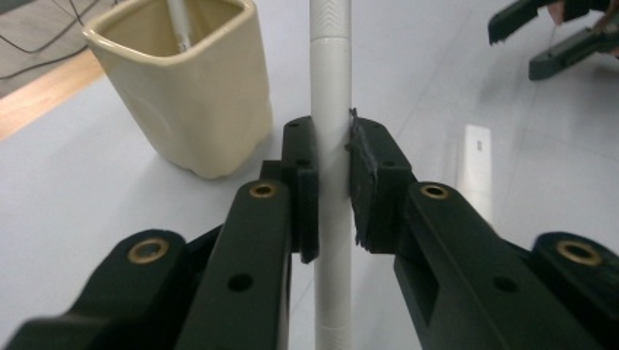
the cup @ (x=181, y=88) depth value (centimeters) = 16.8
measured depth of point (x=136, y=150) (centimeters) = 26.6
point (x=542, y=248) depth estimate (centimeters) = 6.4
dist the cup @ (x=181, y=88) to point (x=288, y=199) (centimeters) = 12.1
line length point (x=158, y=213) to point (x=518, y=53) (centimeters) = 38.5
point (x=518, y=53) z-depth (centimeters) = 33.6
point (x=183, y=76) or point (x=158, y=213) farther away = point (x=158, y=213)
